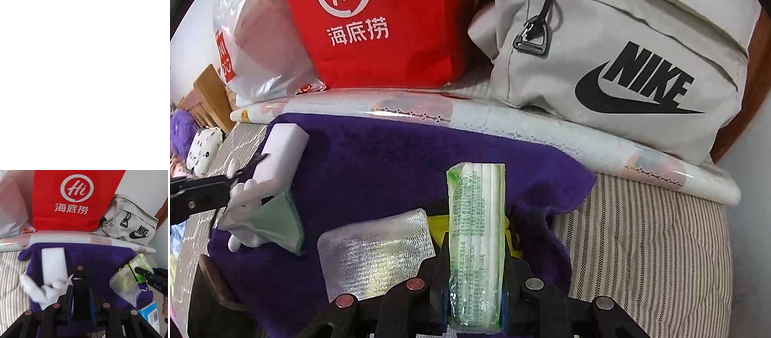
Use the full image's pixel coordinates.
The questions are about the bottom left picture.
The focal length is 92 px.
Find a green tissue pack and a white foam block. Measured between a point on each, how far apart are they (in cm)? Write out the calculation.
Green tissue pack: at (140, 263), depth ≈ 22.1 cm
White foam block: at (53, 263), depth ≈ 18.2 cm
Gap in the image plane ≈ 22.4 cm
Depth gap = 22.1 − 18.2 = 3.9 cm
Distance = √(gap in the image plane² + depth gap²) = √(22.4² + 3.9²) = 22.7 cm
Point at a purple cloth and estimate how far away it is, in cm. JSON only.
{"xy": [97, 256], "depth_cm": 27.3}
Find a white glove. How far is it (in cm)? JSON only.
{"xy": [37, 289], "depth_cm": 13.7}
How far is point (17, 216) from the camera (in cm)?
17.8
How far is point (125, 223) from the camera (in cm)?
29.4
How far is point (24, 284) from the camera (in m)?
0.134
